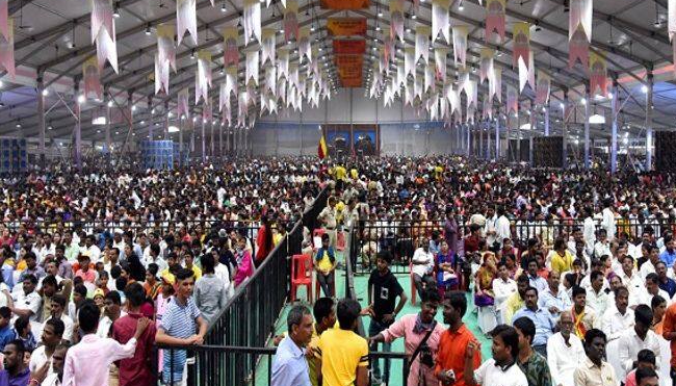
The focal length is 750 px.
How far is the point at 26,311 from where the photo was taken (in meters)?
9.02

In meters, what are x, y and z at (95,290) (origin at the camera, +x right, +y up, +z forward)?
(-3.17, -1.28, 9.76)

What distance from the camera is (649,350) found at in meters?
5.99

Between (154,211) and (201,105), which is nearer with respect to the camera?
(154,211)

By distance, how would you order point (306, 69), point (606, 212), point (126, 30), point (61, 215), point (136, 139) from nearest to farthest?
1. point (606, 212)
2. point (61, 215)
3. point (126, 30)
4. point (306, 69)
5. point (136, 139)

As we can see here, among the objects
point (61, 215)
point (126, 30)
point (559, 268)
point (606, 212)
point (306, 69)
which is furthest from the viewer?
point (306, 69)

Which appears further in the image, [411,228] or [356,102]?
[356,102]

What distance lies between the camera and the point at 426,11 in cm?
3622

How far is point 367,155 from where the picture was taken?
249 feet

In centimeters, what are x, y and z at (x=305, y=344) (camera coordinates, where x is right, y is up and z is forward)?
(-22, -102, 500)

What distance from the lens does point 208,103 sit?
138 feet

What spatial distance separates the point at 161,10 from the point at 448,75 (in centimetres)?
2748

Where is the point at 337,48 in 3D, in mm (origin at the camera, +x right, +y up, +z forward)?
(-26, 8127, 42084)

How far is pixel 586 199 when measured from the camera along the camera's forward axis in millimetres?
22257

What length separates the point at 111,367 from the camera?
20.7 ft

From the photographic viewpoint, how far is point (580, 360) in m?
6.36

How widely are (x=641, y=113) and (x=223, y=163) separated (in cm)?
3042

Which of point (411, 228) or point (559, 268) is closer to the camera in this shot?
point (559, 268)

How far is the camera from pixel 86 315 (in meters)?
5.61

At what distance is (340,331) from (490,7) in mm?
17995

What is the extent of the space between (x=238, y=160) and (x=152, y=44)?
93.9 ft

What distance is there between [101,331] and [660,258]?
28.2 feet

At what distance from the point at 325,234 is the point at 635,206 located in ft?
36.9
